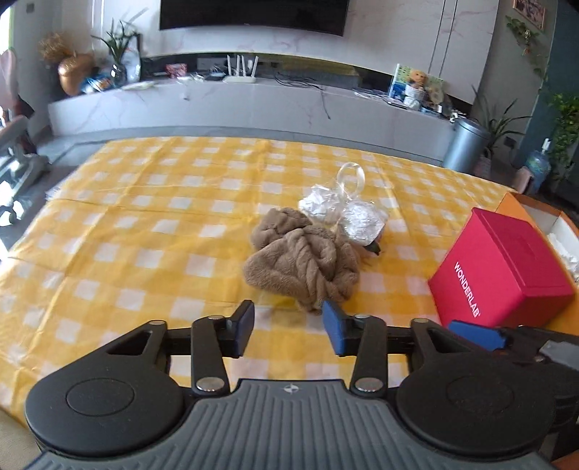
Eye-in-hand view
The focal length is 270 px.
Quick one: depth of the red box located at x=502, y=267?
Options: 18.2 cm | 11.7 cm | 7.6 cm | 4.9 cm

18.2 cm

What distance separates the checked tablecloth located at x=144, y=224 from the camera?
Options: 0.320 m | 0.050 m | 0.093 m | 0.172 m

0.320 m

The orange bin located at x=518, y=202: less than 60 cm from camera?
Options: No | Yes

Yes

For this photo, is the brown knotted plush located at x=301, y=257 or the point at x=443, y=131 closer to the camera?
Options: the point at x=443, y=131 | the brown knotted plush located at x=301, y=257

the brown knotted plush located at x=301, y=257

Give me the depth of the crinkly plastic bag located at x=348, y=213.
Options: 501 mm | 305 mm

305 mm

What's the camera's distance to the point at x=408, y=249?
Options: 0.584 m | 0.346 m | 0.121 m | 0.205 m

0.346 m

